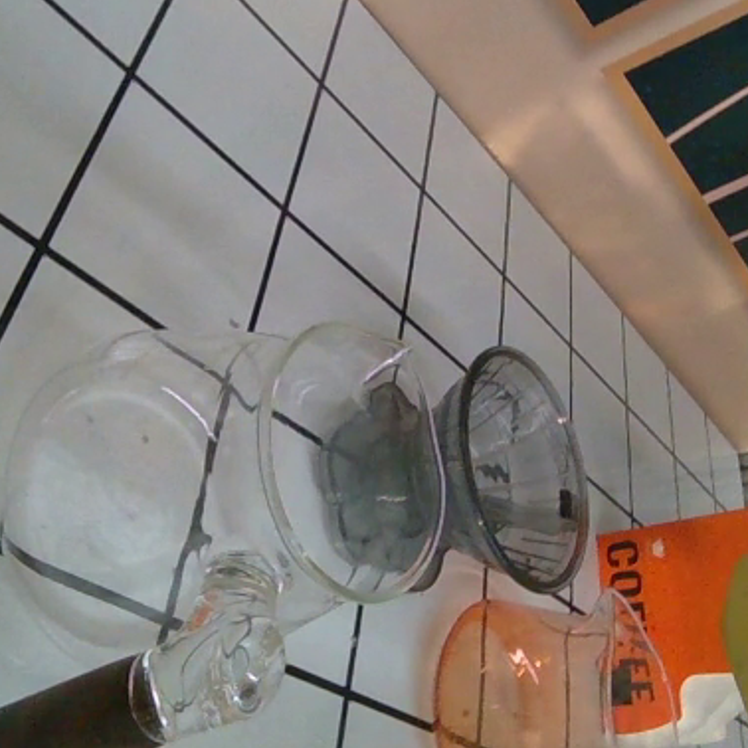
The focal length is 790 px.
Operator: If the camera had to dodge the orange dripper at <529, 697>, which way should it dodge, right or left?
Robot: left
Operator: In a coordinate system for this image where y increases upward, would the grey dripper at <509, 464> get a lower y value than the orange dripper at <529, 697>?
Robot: no
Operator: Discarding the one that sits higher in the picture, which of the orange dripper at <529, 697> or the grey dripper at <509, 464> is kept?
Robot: the orange dripper
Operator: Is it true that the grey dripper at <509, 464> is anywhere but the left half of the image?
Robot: yes
